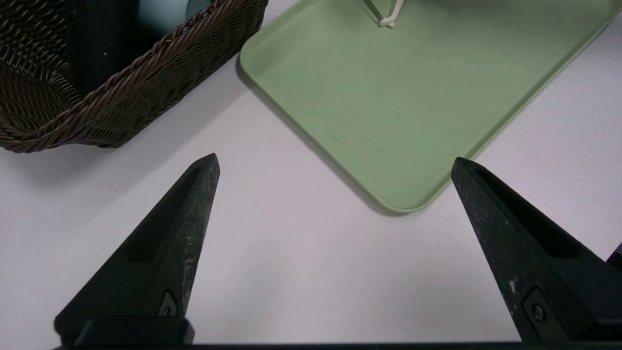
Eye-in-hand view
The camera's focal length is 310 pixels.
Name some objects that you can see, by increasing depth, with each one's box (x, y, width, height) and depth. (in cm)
- black cylindrical container: [66, 0, 73, 95], 27.6 cm
- brown wicker basket: [0, 0, 268, 153], 30.1 cm
- green tray: [241, 0, 381, 213], 33.1 cm
- white plastic utensil: [379, 0, 26, 28], 35.9 cm

